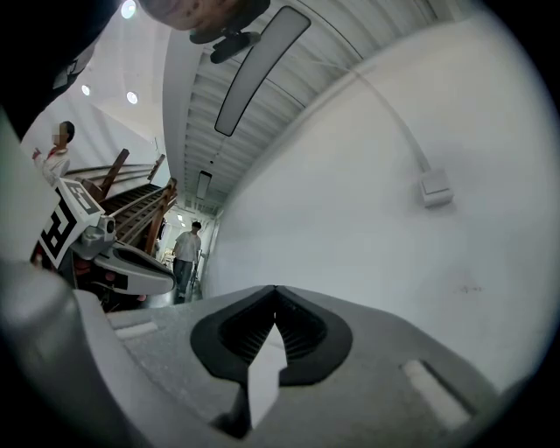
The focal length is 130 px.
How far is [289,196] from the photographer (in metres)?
0.864

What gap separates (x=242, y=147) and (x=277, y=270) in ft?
5.807

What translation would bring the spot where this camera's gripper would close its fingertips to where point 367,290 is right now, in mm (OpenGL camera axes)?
(285, -162, -218)

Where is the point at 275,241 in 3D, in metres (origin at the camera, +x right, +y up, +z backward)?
(0.000, -0.140, -0.842)

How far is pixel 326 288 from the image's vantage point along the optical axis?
44.1 cm

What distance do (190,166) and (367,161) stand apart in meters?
2.892

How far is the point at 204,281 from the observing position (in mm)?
2909

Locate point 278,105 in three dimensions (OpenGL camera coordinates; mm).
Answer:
(38, 1193, -1131)

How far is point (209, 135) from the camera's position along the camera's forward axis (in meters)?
1.574

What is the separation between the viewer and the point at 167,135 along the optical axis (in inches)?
52.63

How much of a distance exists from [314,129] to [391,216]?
830 mm

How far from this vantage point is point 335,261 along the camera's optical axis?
17.84 inches

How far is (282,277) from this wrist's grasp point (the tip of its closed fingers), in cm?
62.4

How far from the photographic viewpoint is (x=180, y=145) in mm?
1622

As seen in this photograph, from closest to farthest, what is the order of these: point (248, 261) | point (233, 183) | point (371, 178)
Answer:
point (371, 178)
point (248, 261)
point (233, 183)

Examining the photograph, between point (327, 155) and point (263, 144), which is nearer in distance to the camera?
point (327, 155)

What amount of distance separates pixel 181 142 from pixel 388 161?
2384 millimetres

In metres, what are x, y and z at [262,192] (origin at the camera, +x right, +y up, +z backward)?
(-0.122, 0.272, -1.300)

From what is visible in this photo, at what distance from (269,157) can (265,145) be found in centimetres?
39.6

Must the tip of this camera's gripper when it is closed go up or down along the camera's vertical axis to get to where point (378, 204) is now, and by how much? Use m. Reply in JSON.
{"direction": "up", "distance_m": 0.103}

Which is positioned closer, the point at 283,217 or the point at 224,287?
the point at 283,217

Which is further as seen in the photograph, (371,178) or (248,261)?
(248,261)

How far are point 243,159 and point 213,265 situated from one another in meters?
2.016

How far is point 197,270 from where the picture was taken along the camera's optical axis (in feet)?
11.883

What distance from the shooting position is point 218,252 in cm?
231.4

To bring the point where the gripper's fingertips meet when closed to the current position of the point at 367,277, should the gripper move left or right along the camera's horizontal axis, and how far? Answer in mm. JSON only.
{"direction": "right", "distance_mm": 291}

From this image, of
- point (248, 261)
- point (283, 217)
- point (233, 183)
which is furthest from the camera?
point (233, 183)
